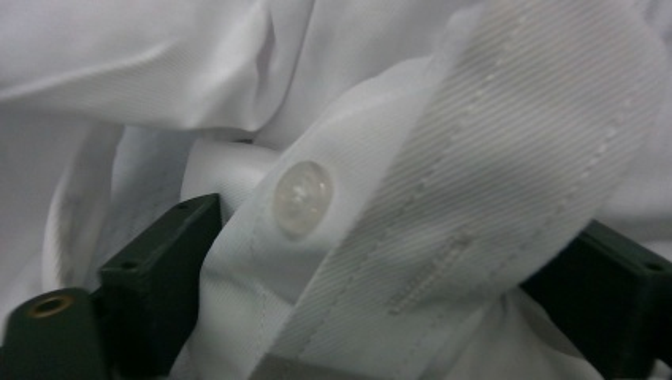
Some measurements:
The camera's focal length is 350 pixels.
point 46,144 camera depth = 11.0 cm
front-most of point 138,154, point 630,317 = point 630,317
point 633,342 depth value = 6.2 cm
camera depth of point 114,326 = 6.1 cm
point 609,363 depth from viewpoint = 6.8 cm
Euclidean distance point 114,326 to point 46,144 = 8.3 cm
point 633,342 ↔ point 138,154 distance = 14.6 cm
